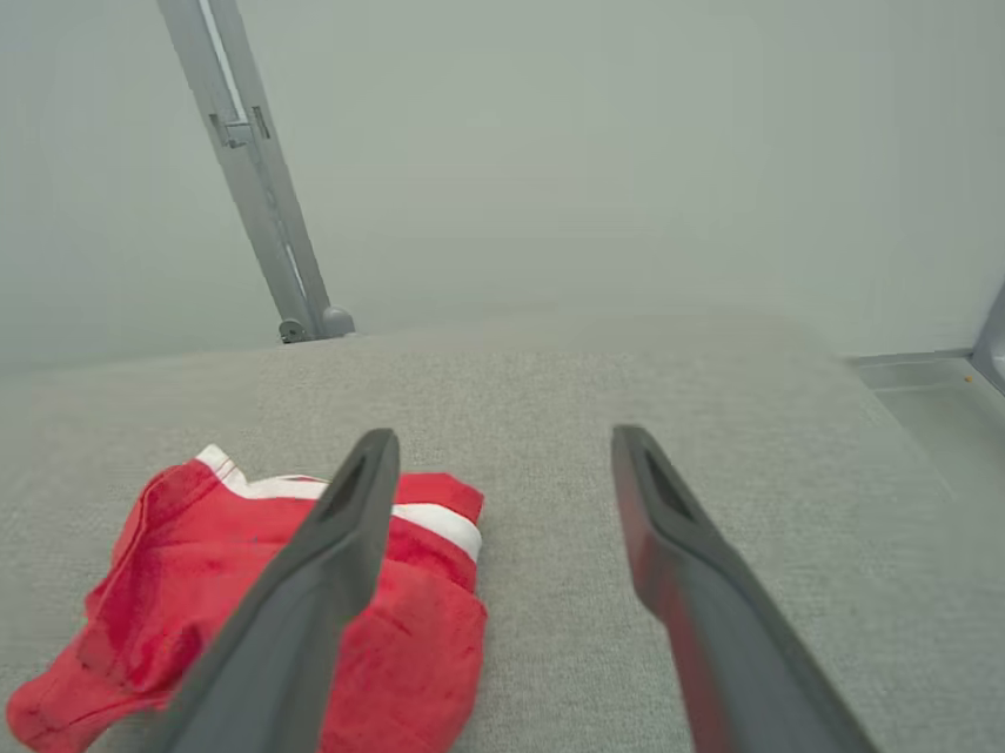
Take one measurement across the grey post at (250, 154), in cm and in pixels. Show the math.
True size ≈ 7.0 cm
Edge pixels: (221, 165), (279, 144)
Size in pixels = √((279 - 221)² + (165 - 144)²) = 62 px
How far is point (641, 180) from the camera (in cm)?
68.2
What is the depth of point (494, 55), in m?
0.597
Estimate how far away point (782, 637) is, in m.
0.068
